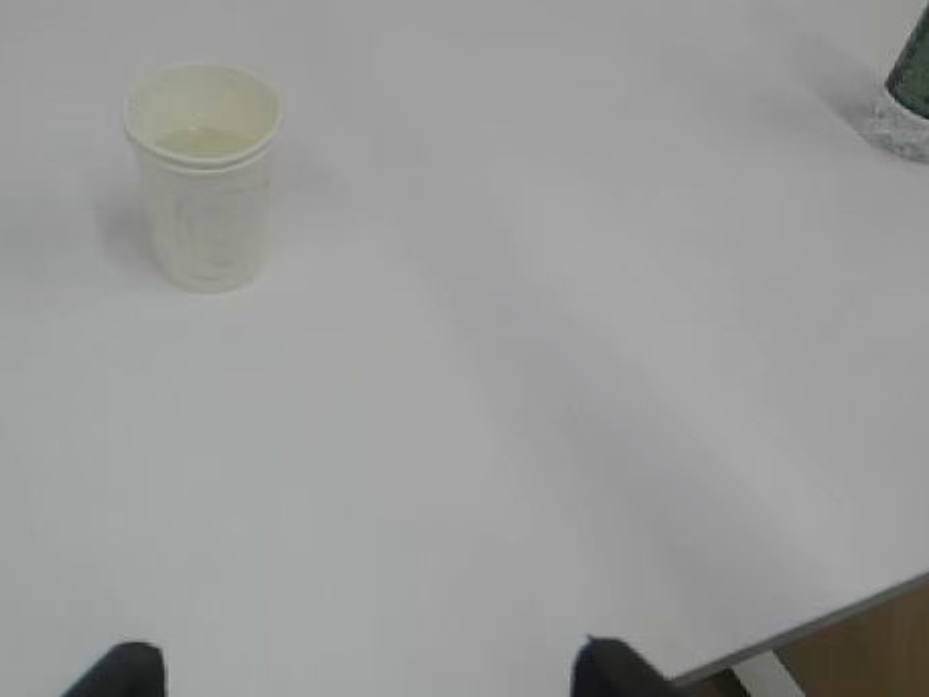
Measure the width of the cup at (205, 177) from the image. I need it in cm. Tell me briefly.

Around 5.9 cm across.

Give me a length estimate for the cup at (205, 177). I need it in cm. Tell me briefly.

Somewhere around 10.5 cm.

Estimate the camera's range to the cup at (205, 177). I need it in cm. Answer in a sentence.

It's 43.3 cm away.

